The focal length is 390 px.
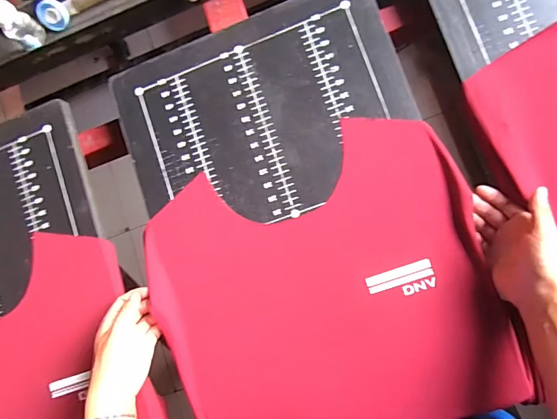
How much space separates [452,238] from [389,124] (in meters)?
0.169

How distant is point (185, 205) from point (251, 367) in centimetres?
24.3

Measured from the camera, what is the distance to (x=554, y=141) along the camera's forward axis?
1.569 feet

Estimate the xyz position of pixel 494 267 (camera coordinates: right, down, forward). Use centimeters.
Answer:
(26.5, 7.1, 47.6)

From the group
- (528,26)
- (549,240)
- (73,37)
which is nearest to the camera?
(549,240)

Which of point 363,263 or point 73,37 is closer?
point 363,263

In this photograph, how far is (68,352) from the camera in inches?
25.85

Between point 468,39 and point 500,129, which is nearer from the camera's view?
point 500,129

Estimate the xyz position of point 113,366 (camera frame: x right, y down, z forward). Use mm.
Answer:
(-192, 183, 453)

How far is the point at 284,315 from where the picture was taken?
538 millimetres

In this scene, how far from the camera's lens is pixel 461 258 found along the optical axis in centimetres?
48.9

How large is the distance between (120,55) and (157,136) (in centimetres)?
122.0

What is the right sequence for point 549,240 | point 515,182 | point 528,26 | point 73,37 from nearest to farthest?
point 549,240 → point 515,182 → point 528,26 → point 73,37

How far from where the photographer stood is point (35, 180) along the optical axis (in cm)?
61.5

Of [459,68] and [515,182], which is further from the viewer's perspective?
[459,68]

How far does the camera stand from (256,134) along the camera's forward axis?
0.561 m

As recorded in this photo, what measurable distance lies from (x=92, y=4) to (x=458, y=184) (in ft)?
1.978

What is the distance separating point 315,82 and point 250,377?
0.416 m

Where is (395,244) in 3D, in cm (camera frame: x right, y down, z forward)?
(15.4, 4.6, 51.2)

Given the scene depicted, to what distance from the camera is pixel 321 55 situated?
1.842 feet

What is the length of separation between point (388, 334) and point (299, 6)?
0.471 meters

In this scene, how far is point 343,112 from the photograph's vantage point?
54.4 cm

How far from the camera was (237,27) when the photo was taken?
58.1 cm
